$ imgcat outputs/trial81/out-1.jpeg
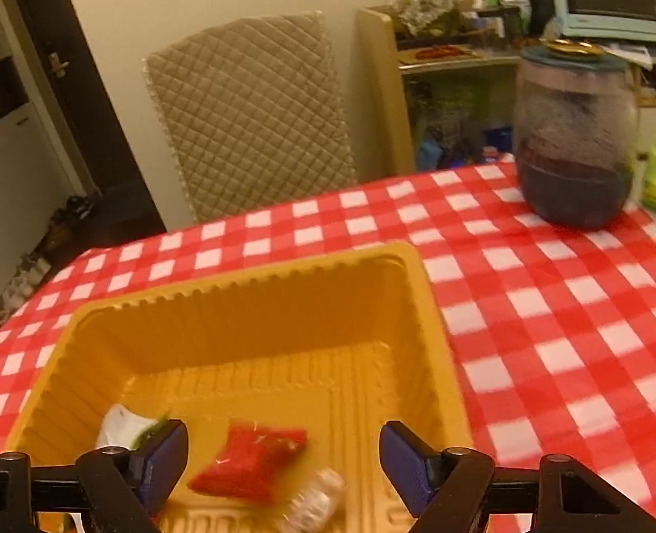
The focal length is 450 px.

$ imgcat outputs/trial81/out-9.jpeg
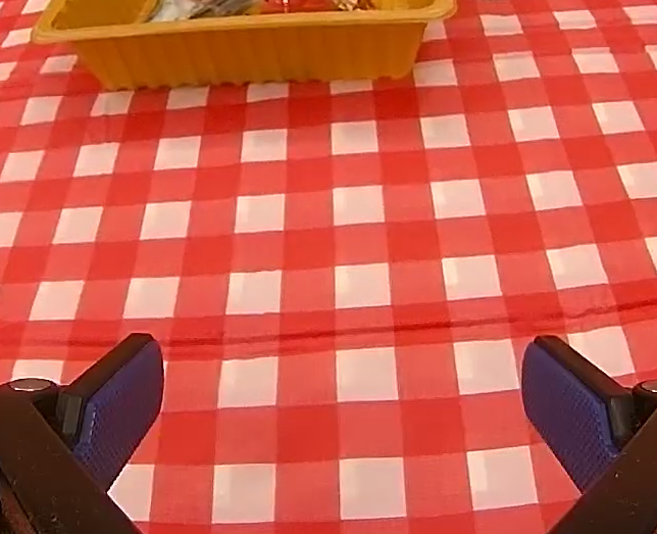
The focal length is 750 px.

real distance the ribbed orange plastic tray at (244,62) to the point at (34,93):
16.8 cm
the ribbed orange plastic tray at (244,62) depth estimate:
48.2 cm
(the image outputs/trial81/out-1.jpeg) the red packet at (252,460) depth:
23.1 cm
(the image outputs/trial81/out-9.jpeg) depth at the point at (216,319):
38.3 cm
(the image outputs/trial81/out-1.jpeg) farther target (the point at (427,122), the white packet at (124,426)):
The point at (427,122)
